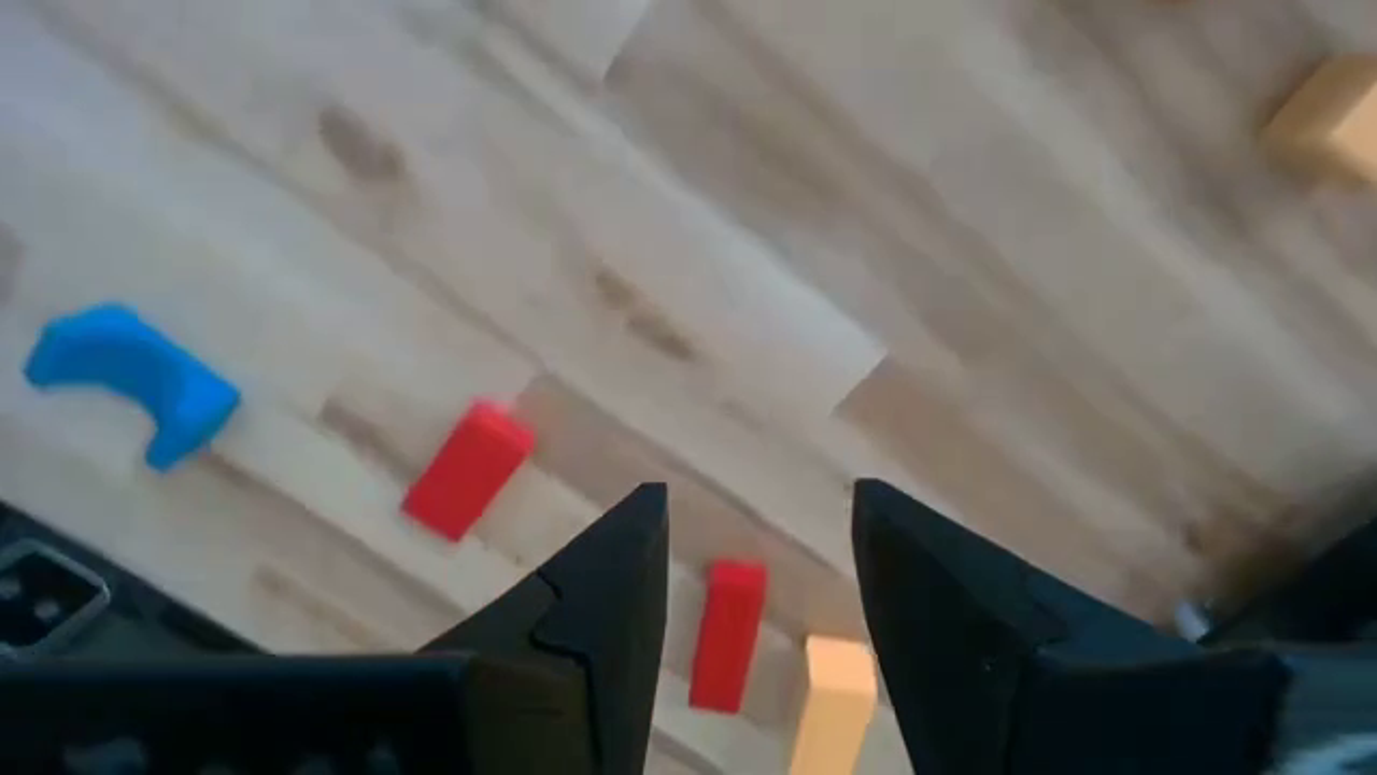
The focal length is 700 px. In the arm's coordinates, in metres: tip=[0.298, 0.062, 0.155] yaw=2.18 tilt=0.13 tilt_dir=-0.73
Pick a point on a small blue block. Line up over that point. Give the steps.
Small blue block: at (97, 347)
Going straight down, the gripper lands at: (783, 271)
Offset right in the image: about -0.269 m
Offset up in the image: about -0.031 m
Image right, in the arm's axes = (cos(yaw), sin(yaw)) = (cos(2.18), sin(2.18)) = (-0.572, 0.820)
Image up, in the arm's axes = (-sin(yaw), cos(yaw)) = (-0.820, -0.572)
Move = offset right * image right + offset up * image up = -0.269 * (-0.572, 0.820) + (-0.031) * (-0.820, -0.572) = (0.179, -0.203) m
Target = tip + move = (0.298, 0.062) + (0.179, -0.203) = (0.477, -0.141) m
Length of the move = sqrt(0.179^2 + (-0.203)^2) = 0.271 m
Lined up to begin with (within 0.02 m)? 0.271 >= 0.02, so no
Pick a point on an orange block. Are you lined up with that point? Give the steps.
Orange block: at (844, 687)
Going straight down, the gripper lands at: (783, 271)
Offset right in the image: about 0.035 m
Offset up in the image: about -0.175 m
Image right, in the arm's axes = (cos(yaw), sin(yaw)) = (cos(2.18), sin(2.18)) = (-0.572, 0.820)
Image up, in the arm's axes = (-sin(yaw), cos(yaw)) = (-0.820, -0.572)
Move = offset right * image right + offset up * image up = 0.035 * (-0.572, 0.820) + (-0.175) * (-0.820, -0.572) = (0.123, 0.129) m
Target = tip + move = (0.298, 0.062) + (0.123, 0.129) = (0.421, 0.191) m
Length of the move = sqrt(0.123^2 + 0.129^2) = 0.178 m
Lined up (within 0.02 m)? 0.178 >= 0.02, so no
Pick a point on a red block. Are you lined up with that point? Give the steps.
Red block: at (489, 444)
Going straight down, the gripper lands at: (783, 271)
Offset right in the image: about -0.116 m
Offset up in the image: about -0.070 m
Image right, in the arm's axes = (cos(yaw), sin(yaw)) = (cos(2.18), sin(2.18)) = (-0.572, 0.820)
Image up, in the arm's axes = (-sin(yaw), cos(yaw)) = (-0.820, -0.572)
Move = offset right * image right + offset up * image up = -0.116 * (-0.572, 0.820) + (-0.070) * (-0.820, -0.572) = (0.124, -0.055) m
Target = tip + move = (0.298, 0.062) + (0.124, -0.055) = (0.422, 0.007) m
Length of the move = sqrt(0.124^2 + (-0.055)^2) = 0.136 m
Lined up (within 0.02 m)? 0.136 >= 0.02, so no
